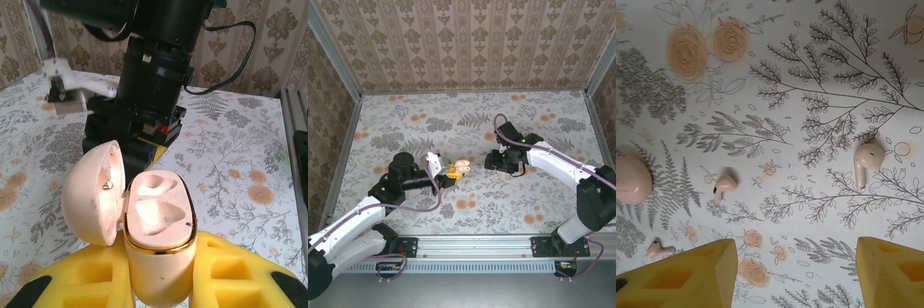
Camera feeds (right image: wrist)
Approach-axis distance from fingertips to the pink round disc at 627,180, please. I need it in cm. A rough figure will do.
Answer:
Approximately 13 cm
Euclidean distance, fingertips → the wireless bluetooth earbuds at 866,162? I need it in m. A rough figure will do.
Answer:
Approximately 0.08 m
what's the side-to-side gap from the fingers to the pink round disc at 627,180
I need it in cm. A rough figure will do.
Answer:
16 cm to the left
